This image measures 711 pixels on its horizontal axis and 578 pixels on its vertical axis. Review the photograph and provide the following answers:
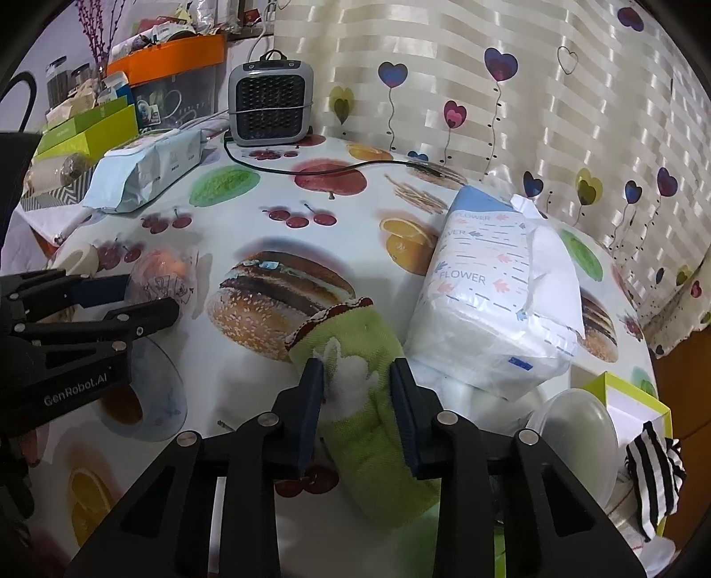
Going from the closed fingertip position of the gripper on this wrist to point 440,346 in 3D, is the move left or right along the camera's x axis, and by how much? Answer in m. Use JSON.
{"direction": "right", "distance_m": 0.044}

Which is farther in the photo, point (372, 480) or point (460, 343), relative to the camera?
point (460, 343)

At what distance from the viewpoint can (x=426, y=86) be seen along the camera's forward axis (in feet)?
1.076

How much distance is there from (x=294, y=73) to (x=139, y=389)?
0.378 metres

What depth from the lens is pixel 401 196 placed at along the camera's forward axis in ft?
0.938

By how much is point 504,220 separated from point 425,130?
0.332m

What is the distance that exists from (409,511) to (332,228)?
8.31 inches

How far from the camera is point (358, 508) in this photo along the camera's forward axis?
0.344ft

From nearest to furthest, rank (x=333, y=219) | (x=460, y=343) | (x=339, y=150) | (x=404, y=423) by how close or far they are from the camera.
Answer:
(x=404, y=423)
(x=460, y=343)
(x=333, y=219)
(x=339, y=150)

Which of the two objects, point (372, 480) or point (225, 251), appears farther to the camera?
point (225, 251)

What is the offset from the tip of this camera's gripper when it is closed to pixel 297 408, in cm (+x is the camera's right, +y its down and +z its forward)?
(-1.9, 0.0, -4.5)

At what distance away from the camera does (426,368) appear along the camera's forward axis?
0.518ft

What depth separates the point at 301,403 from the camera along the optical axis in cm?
8.6

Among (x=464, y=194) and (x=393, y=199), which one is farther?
(x=393, y=199)

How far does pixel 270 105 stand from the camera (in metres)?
0.290

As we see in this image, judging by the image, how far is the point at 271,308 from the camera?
0.170 metres

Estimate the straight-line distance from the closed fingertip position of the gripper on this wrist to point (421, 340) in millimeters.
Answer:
39

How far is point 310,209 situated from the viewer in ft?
0.806

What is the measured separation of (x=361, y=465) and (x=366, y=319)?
0.217ft

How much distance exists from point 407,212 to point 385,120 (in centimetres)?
24.3

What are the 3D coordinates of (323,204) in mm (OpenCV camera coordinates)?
(-29, -91, 255)

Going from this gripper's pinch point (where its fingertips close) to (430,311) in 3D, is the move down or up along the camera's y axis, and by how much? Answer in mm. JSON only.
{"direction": "up", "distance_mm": 30}

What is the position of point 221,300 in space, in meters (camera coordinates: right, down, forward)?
(-0.089, 0.001, 0.169)

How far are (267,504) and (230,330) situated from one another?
125 mm

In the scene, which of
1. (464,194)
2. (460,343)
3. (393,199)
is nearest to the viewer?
(460,343)

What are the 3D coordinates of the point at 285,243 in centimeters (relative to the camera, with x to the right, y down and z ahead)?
(-5.4, -4.4, 21.1)

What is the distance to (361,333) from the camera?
0.123 metres
